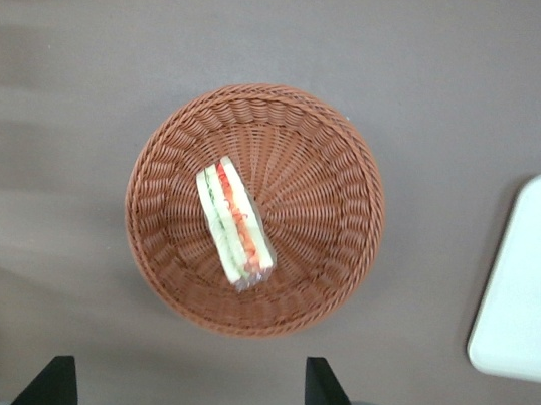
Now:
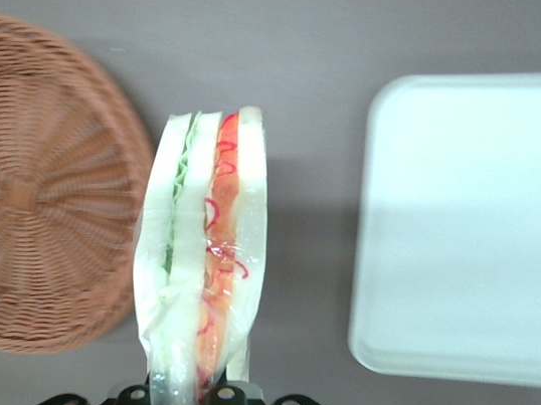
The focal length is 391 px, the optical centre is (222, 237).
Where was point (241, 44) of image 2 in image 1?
[440, 131]
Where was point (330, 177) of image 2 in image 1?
[479, 230]
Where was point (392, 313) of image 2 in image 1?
[502, 330]
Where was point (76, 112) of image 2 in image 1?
[314, 159]
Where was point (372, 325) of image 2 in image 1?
[486, 337]
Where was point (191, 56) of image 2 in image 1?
[402, 133]
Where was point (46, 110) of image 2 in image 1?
[290, 154]
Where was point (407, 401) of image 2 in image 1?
[498, 395]
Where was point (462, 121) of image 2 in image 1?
out of view
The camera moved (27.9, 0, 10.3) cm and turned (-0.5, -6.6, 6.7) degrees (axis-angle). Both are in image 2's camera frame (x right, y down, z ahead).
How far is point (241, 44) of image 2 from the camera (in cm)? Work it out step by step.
In image 1: (440, 131)
Lens distortion: small
Without the rotation = (440, 131) rotated by (0.5, 6.6, -6.7) degrees = (488, 90)
Parallax in x = 488 - 241 = 247 px
Pixels from centre = 488 - 222 = 266 px
Depth = (focal length * move right - pixels from centre * move ahead) / parallax = (391 * 27.9 - 266 * 10.3) / 247 = (10908.9 - 2739.8) / 247 = 8169.1 / 247 = 33.1 cm
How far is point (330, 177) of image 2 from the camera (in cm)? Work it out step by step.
In image 1: (479, 230)
Lens distortion: small
Without the rotation = (479, 230) rotated by (0.5, 6.6, -6.7) degrees = (546, 190)
Parallax in x = 546 - 330 = 216 px
Pixels from centre = 546 - 222 = 324 px
Depth = (focal length * move right - pixels from centre * move ahead) / parallax = (391 * 27.9 - 324 * 10.3) / 216 = (10908.9 - 3337.2) / 216 = 7571.7 / 216 = 35.1 cm
